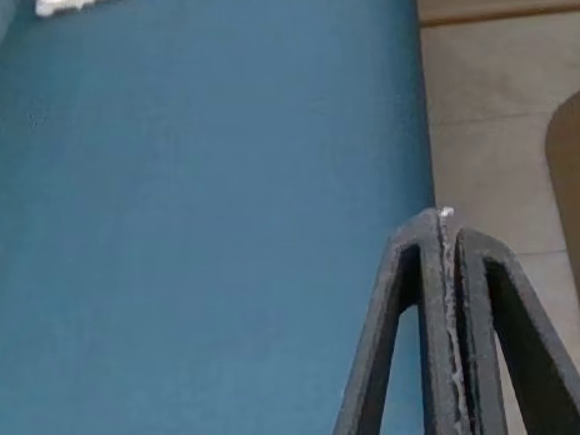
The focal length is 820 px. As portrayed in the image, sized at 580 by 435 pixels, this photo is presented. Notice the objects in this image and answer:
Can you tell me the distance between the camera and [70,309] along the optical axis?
0.673 meters

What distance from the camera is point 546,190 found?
1327 mm

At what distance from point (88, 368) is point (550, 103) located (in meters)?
1.095

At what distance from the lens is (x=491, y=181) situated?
1.365m

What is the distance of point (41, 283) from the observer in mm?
701

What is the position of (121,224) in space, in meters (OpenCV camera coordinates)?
(-0.145, 0.007, 0.734)

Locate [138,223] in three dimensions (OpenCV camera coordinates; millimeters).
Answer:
(-130, 6, 732)

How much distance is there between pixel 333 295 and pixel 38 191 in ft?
1.057

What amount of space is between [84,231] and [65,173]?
9.1 centimetres

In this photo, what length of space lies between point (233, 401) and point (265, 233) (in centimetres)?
16.3

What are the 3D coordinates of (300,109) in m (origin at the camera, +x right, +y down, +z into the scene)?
(0.012, -0.103, 0.803)

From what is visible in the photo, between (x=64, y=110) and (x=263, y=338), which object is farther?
(x=64, y=110)

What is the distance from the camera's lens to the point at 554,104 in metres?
1.465

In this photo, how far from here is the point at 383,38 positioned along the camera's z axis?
0.862 m

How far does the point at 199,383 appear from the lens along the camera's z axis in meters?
0.596

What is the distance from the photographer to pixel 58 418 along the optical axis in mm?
598

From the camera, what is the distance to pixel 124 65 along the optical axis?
91.7 centimetres

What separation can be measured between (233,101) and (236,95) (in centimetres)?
1.2

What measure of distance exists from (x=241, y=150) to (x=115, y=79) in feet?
0.668
